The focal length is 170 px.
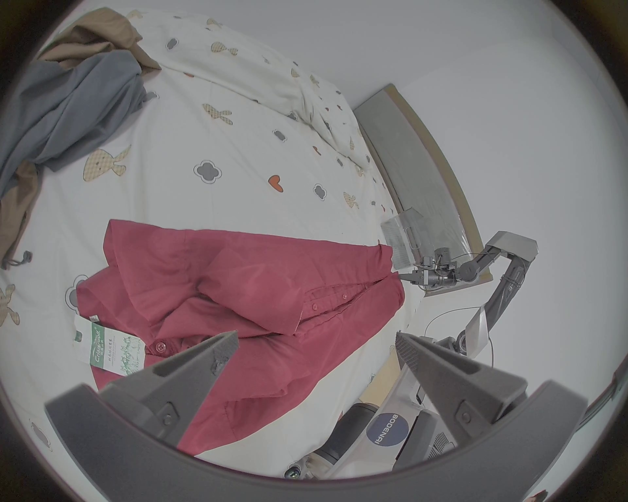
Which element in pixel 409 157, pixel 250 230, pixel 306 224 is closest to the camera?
pixel 250 230

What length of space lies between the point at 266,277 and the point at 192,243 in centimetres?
10.8

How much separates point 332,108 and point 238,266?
0.919 m

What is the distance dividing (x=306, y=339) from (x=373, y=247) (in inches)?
14.24

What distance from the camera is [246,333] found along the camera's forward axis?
6.77 inches

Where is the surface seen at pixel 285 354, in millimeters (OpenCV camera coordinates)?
(-35, 127, 190)

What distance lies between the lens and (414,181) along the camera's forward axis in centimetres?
91.1

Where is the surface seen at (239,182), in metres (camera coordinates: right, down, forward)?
(-0.134, -0.125, 0.279)

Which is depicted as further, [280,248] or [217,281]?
[280,248]

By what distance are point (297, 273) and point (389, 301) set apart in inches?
12.86

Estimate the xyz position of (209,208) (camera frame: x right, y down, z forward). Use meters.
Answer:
(-0.158, -0.066, 0.229)

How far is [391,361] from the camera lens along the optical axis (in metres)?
0.445

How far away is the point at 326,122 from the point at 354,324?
0.657m

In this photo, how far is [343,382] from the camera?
0.977 ft

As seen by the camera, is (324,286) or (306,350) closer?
(306,350)

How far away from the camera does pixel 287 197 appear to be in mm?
351

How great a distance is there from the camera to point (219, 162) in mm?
258

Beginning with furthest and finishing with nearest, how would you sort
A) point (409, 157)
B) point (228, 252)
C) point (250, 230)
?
point (409, 157) → point (250, 230) → point (228, 252)

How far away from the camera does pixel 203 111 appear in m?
0.250

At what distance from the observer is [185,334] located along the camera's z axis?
0.136 m

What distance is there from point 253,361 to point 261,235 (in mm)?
179

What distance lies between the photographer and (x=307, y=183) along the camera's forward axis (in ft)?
1.368

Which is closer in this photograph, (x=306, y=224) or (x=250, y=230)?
(x=250, y=230)
